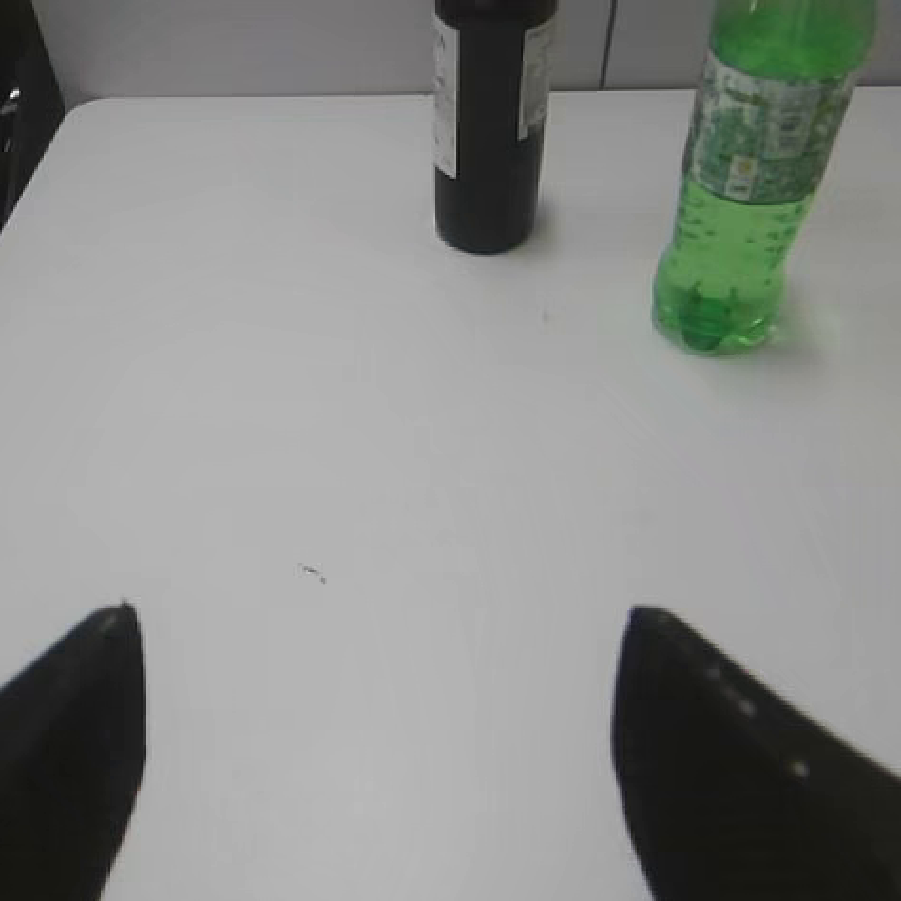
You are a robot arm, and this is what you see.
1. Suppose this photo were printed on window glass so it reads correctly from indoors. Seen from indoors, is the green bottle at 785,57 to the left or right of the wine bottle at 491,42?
right
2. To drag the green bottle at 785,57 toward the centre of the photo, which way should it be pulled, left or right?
left
